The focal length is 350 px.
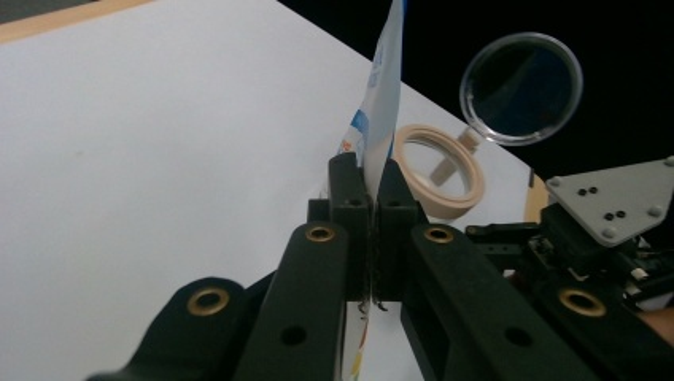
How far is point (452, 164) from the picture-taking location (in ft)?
0.925

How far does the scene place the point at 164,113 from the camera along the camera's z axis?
312mm

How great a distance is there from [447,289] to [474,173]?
225 mm

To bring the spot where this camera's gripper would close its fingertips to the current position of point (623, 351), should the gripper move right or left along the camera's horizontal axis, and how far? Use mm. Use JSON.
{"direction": "right", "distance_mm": 32}

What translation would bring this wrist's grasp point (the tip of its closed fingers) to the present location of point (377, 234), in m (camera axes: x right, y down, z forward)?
(0.001, 0.009, -0.023)

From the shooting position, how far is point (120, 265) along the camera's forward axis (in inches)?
8.95

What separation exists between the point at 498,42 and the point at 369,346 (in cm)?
24.7

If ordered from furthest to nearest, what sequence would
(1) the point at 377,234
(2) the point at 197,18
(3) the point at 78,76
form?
(2) the point at 197,18 → (3) the point at 78,76 → (1) the point at 377,234

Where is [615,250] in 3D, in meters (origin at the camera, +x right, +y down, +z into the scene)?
(0.160, 0.034, 0.197)

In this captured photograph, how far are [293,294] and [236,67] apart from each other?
0.374 metres

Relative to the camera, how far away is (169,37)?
373mm

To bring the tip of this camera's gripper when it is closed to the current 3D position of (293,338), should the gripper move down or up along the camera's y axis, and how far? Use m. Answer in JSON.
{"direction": "down", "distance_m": 0.021}

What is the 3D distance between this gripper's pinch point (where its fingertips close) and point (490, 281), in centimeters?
5.4

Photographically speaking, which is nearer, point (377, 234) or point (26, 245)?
point (377, 234)

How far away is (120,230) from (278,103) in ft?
0.662

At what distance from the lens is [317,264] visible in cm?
6.9

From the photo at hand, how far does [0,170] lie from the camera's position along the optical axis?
0.773ft

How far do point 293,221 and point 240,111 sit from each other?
0.132 m

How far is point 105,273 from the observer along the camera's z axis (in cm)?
22.2

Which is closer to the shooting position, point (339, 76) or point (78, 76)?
point (78, 76)

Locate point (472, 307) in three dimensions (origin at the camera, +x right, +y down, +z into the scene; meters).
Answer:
(0.023, 0.019, 0.057)

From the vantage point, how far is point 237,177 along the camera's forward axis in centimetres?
30.0

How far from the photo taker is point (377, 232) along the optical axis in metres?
0.089

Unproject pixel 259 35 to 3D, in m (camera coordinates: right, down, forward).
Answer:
(-0.097, -0.196, 0.435)

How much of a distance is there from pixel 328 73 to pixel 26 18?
311mm

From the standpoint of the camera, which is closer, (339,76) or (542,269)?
(542,269)

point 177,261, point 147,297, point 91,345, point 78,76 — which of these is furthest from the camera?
point 78,76
